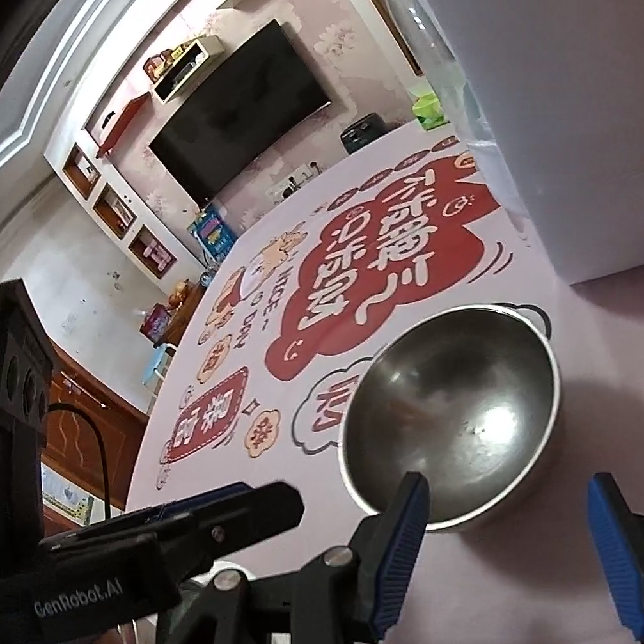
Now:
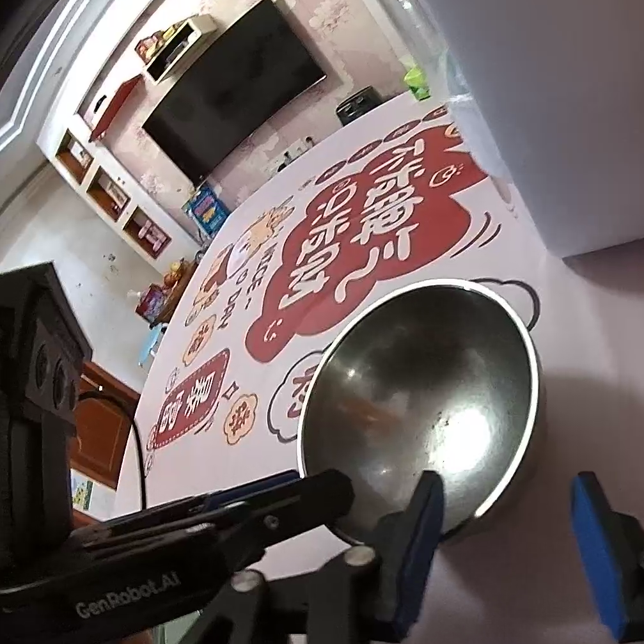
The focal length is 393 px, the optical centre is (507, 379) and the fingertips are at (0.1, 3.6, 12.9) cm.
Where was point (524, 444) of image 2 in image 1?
[542, 446]
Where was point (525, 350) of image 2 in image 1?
[549, 364]
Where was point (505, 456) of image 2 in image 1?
[525, 457]
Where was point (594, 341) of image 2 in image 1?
[602, 357]
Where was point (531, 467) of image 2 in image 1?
[546, 466]
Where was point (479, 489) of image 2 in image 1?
[503, 485]
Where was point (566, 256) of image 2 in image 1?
[574, 283]
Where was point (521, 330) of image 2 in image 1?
[545, 346]
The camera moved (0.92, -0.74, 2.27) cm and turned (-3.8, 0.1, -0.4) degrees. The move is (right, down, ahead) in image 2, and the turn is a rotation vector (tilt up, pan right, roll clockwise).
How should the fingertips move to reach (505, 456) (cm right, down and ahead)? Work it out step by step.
Match in image 1: (525, 457)
Lens distortion: small
With the camera's turn undone = (525, 457) rotated by (3.8, -0.1, 0.4) degrees = (524, 430)
Disparity in y = 430 - 456 = -26 px
Pixels from centre = 430 - 379 = 51 px
Depth = (focal length · move down - pixels from centre · move ahead) / disparity = (393 · (-0.74) - 51 · 2.27) / (-26) = (-290.82 - 115.77) / (-26) = -406.59 / (-26) = 15.6 cm
Right of the camera = (x - centre x) · depth / focal length = (505 - 507) · 15.6 / 393 = -0.1 cm
Down from the camera = (y - centre y) · depth / focal length = (456 - 379) · 15.6 / 393 = 3.1 cm
From the fingertips = (right, down, depth) - fingertips = (-0.1, 3.1, 15.6) - (0.1, 3.6, 12.9) = (-0.2, -0.5, 2.7) cm
Would the fingertips close on that exact spot? no
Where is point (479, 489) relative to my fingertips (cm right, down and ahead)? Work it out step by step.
Match in image 1: (503, 485)
Lens distortion: small
With the camera's turn undone = (503, 485) rotated by (3.8, -0.1, 0.4) degrees = (502, 457)
Disparity in y = 457 - 489 = -32 px
Pixels from centre = 457 - 379 = 78 px
Depth = (focal length · move down - pixels from centre · move ahead) / disparity = (393 · (-0.74) - 78 · 2.27) / (-32) = (-290.82 - 177.06) / (-32) = -467.88 / (-32) = 14.6 cm
Right of the camera = (x - centre x) · depth / focal length = (479 - 507) · 14.6 / 393 = -1.0 cm
Down from the camera = (y - centre y) · depth / focal length = (489 - 379) · 14.6 / 393 = 4.1 cm
From the fingertips = (right, down, depth) - fingertips = (-1.0, 4.1, 14.6) - (0.1, 3.6, 12.9) = (-1.1, 0.5, 1.7) cm
Would the fingertips close on that exact spot? maybe
